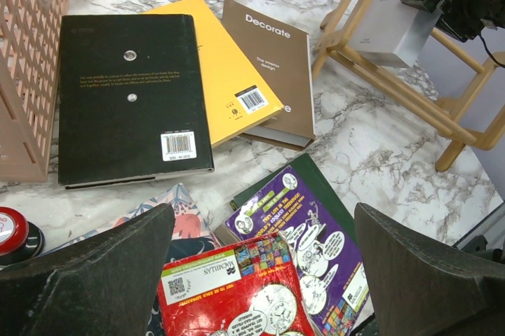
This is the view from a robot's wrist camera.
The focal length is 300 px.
Splitting the image with a vertical line between the yellow book near (243, 103) and the black book near (133, 136), is the black book near (133, 136) in the left or right part?
Answer: left
Suppose the black book near (133, 136) is to be moved into the red cartoon-cover book near (230, 295)'s column of the photo. Is the needed shift toward the left?
Answer: no
If the robot must leave behind whichever item appears nearer the top of the photo, which of the red cartoon-cover book near (230, 295) or the yellow book near (243, 103) does it take?
Answer: the red cartoon-cover book
